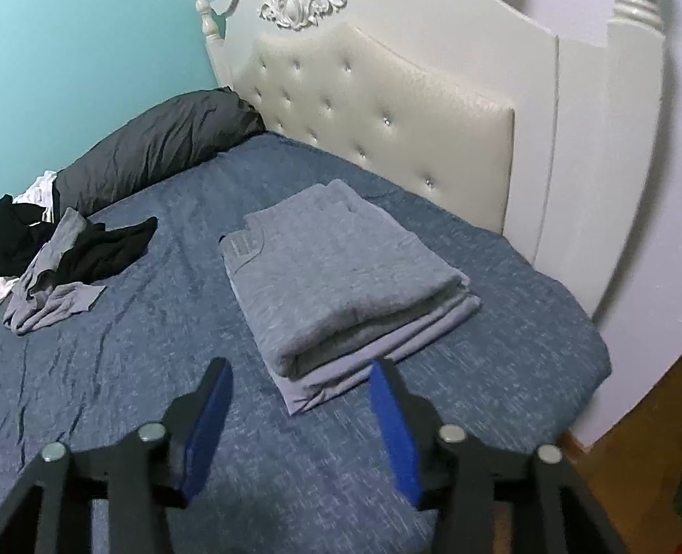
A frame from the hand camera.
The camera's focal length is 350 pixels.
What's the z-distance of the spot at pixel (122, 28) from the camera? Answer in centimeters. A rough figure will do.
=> 85 cm.
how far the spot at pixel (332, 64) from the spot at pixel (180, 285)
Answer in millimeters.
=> 532 mm.
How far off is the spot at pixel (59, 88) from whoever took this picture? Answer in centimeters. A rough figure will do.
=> 82 cm.
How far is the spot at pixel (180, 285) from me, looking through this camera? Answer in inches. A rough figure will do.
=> 23 in.
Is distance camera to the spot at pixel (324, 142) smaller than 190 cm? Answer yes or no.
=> Yes.
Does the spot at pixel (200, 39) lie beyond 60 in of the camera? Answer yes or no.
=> No.
